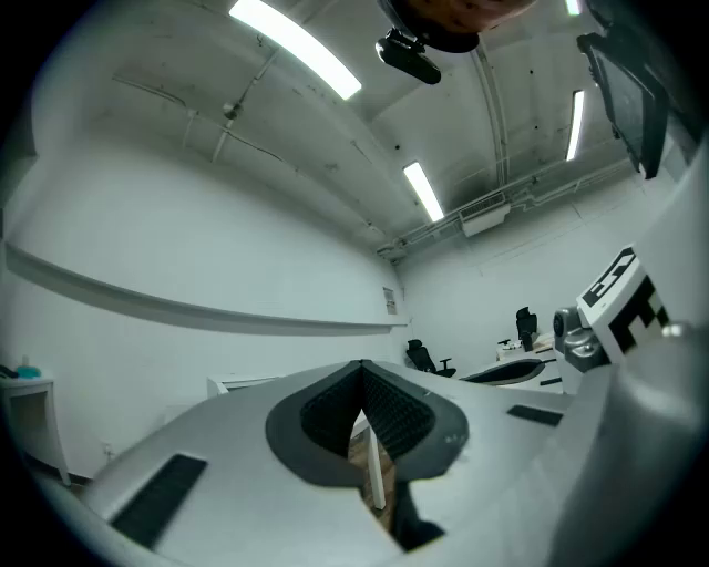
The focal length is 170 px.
Question: ok so pixel (343, 168) and pixel (462, 253), which one is further away from the camera in this shot
Answer: pixel (462, 253)

Question: Is it pixel (217, 312) or pixel (497, 356) that's farther from the camera?
Answer: pixel (497, 356)

Question: Tell me which of pixel (356, 227) and pixel (232, 208) sits nearer to the lens.
Answer: pixel (232, 208)

Question: From where this photo was taken, how far away is pixel (471, 281)? [m]
Answer: 2.73

